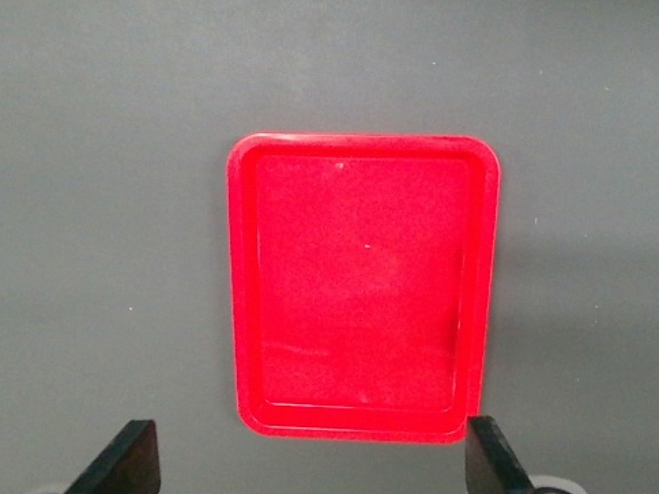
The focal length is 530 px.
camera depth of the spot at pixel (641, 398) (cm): 56.4
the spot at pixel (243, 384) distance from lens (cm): 58.8
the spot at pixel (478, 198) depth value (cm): 52.3
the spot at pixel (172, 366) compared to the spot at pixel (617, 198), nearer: spot at pixel (617, 198)
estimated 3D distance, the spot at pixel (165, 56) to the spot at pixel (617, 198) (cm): 47.4
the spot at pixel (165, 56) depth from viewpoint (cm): 53.0
